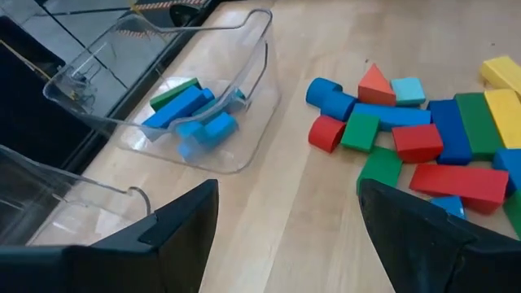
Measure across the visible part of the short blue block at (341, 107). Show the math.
Actual size ≈ 3.2 cm
Edge pixels: (324, 100), (351, 111)
Size in pixels = √((351 - 324)² + (111 - 100)²) = 29 px
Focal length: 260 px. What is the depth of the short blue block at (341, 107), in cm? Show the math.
Distance = focal length × actual size / size in pixels = 260 × 3.2 / 29 = 28.7 cm
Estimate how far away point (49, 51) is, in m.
2.628
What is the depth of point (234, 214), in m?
0.264
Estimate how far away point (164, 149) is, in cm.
34.1
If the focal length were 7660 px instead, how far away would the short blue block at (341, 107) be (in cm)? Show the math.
Distance = focal length × actual size / size in pixels = 7660 × 3.2 / 29 = 845.2 cm
